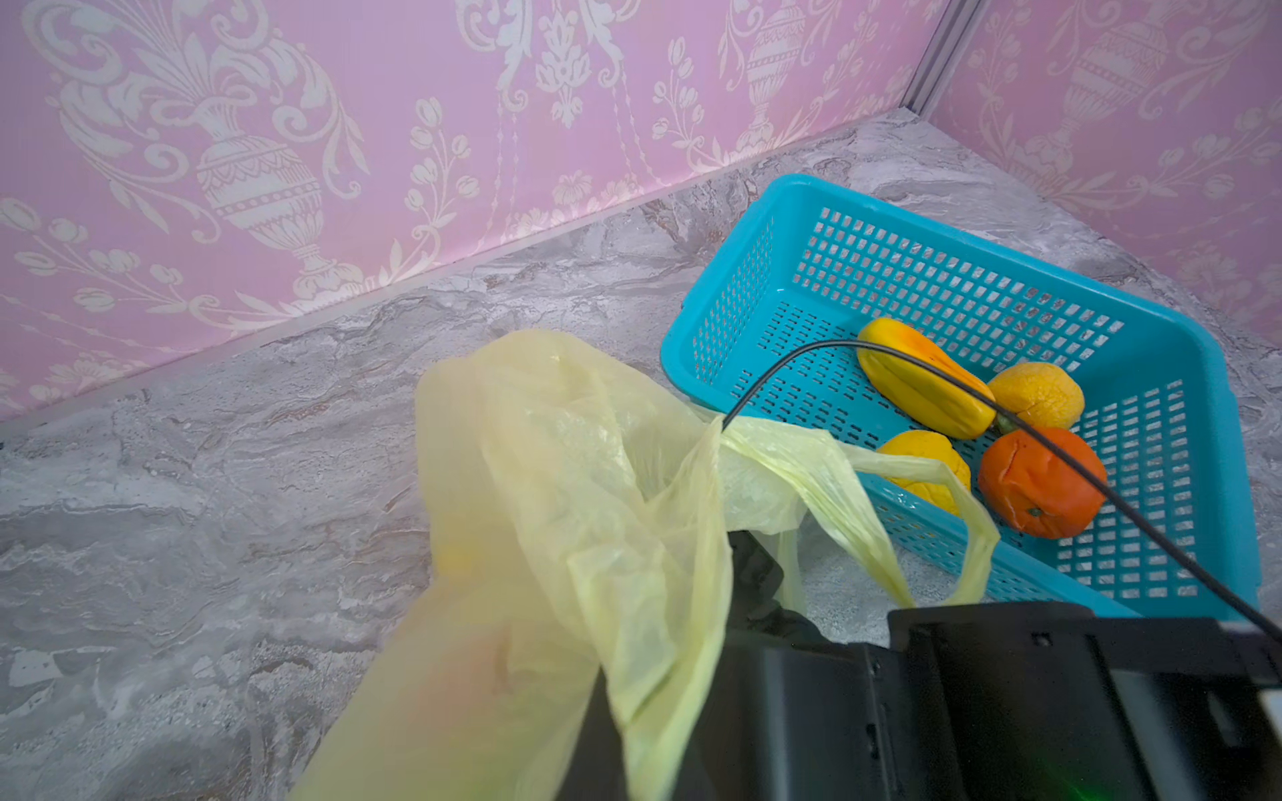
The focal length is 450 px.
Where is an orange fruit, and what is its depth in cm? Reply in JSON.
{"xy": [1043, 498], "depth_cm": 32.0}
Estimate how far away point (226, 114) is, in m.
0.338
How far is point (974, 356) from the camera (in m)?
0.429
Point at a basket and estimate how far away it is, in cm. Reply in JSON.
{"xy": [830, 259], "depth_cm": 44.7}
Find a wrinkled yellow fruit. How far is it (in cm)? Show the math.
Location: (1035, 388)
Edge pixels: (1022, 418), (1057, 365)
Span in pixels = √((1057 - 1022)² + (418 - 365)²) = 64 px
Physical span ≈ 4.9 cm
Depth = focal length · physical span / span in pixels = 450 · 4.9 / 64 = 34.5 cm
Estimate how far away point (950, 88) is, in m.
0.697
